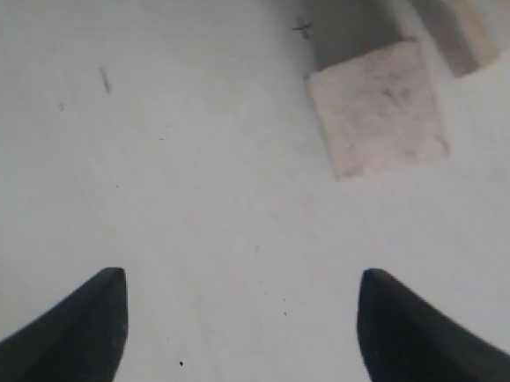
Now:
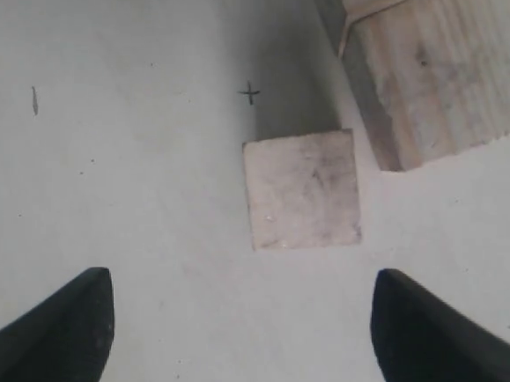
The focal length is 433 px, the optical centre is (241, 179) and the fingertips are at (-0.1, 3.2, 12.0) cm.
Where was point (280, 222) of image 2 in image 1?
[360, 147]
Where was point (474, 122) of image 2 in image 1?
out of view
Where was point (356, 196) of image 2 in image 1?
[434, 107]
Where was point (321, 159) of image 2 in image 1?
[390, 75]
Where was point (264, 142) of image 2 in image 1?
[327, 70]
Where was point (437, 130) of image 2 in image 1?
[509, 13]
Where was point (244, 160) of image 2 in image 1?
[310, 94]
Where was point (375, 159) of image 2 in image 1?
[446, 63]
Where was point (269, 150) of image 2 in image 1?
[334, 78]
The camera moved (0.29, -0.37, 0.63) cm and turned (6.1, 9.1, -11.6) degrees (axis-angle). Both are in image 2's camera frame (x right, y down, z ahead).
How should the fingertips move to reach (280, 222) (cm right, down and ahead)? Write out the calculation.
In image 1: (360, 147)
Lens distortion: small
Without the rotation = (360, 147) rotated by (-6.1, -9.1, 11.6) degrees = (288, 210)
Shift in y = 210 - 222 = -12 px
Pixels from centre = 210 - 179 = 31 px
Depth = (focal length * move down - pixels from centre * move ahead) / shift = (433 * (-0.37) - 31 * 0.63) / (-12) = (-160.21 - 19.53) / (-12) = -179.74 / (-12) = 15.0 cm
Right of the camera = (x - centre x) * depth / focal length = (280 - 241) * 15.0 / 433 = 1.4 cm
Down from the camera = (y - centre y) * depth / focal length = (222 - 179) * 15.0 / 433 = 1.5 cm
From the fingertips = (right, down, depth) - fingertips = (1.4, 1.5, 15.0) - (-0.1, 3.2, 12.0) = (1.5, -1.7, 3.0) cm
Is that point where the fingertips would close? no
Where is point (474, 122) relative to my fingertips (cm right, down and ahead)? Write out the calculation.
In image 1: out of view, so can't triangulate
Estimated depth ≈ 13.0 cm
Right of the camera = (x - centre x) * depth / focal length = (474 - 241) * 13.0 / 433 = 7.0 cm
Down from the camera = (y - centre y) * depth / focal length = (122 - 179) * 13.0 / 433 = -1.7 cm
From the fingertips = (right, down, depth) - fingertips = (7.0, -1.7, 13.0) - (-0.1, 3.2, 12.0) = (7.1, -4.9, 1.0) cm
Is that point where the fingertips would close? no
